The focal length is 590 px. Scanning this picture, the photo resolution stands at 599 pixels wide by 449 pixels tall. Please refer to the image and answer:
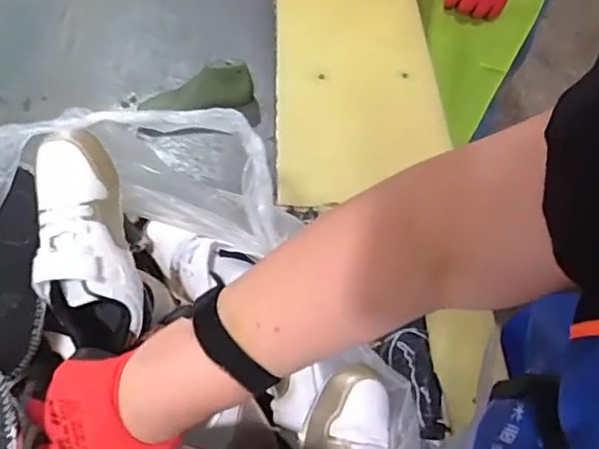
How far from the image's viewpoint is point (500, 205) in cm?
31.0

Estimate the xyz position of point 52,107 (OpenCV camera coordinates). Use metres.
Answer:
(-0.440, -0.208, 1.052)

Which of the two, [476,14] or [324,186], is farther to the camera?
[476,14]

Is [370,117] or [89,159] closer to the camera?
[89,159]

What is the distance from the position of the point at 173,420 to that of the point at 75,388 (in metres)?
0.089

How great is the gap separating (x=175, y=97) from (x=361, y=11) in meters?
0.408

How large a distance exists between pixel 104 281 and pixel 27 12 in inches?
39.00

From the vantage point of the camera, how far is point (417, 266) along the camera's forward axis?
0.343 metres

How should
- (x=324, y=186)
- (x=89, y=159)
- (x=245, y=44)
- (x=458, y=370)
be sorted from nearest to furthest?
(x=89, y=159)
(x=458, y=370)
(x=324, y=186)
(x=245, y=44)

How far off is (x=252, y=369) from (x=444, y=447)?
0.761 feet

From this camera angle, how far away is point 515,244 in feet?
1.043

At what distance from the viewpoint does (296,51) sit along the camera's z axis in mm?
1023

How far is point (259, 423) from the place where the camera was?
53.2 cm

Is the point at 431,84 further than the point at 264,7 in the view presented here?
No

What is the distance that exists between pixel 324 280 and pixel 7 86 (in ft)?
3.012

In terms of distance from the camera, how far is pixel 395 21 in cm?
113.2

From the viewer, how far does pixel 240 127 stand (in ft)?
1.649

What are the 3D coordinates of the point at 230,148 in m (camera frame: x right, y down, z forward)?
(-0.065, -0.072, 0.552)

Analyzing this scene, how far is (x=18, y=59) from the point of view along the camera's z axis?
42.70 inches

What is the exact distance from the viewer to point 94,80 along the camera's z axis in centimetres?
106.7

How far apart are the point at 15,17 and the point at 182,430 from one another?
1.133 metres

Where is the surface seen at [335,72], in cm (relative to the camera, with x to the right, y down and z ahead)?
(6.2, -26.4, 102.4)

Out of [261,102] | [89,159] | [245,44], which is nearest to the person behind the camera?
[89,159]
